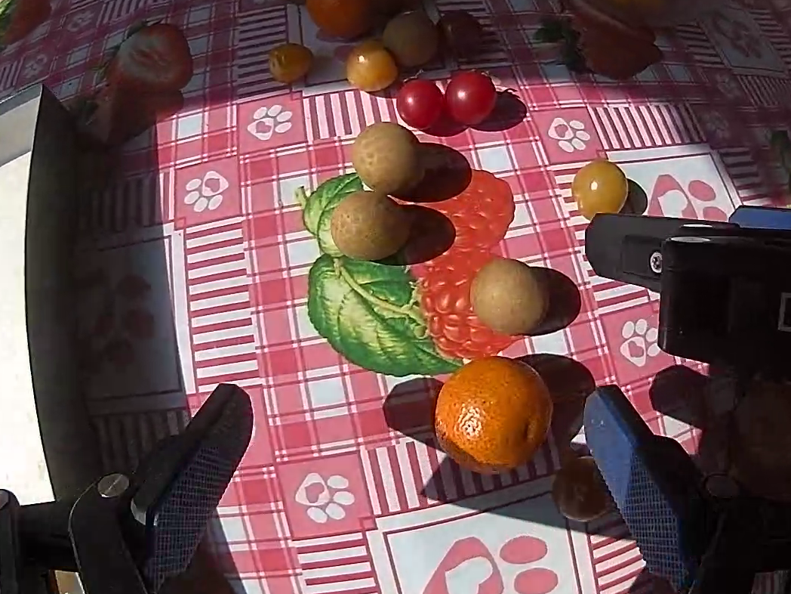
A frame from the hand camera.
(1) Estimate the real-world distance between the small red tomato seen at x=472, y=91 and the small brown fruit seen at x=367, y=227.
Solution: approximately 7.4 centimeters
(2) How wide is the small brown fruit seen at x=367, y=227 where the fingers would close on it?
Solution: approximately 2.6 centimeters
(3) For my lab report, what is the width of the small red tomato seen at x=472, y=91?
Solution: approximately 2.1 centimeters
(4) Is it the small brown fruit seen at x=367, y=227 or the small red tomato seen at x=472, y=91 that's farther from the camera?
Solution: the small red tomato
